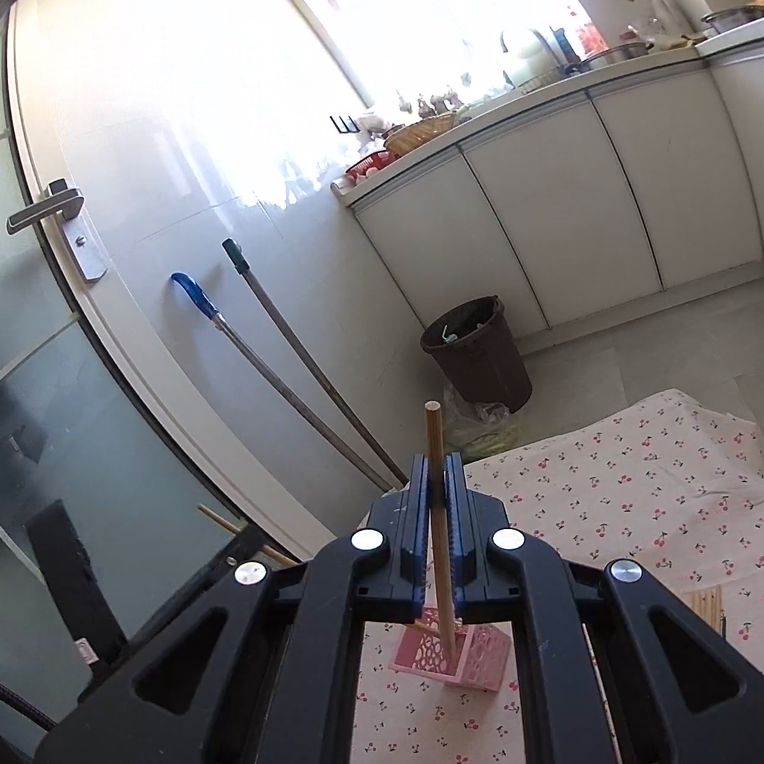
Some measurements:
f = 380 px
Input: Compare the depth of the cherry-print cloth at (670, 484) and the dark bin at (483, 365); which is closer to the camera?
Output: cherry-print cloth
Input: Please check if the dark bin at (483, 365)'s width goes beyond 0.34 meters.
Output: No
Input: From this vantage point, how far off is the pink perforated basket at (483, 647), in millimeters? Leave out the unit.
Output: 285
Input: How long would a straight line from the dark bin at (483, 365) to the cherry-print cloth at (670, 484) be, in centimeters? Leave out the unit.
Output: 67.5
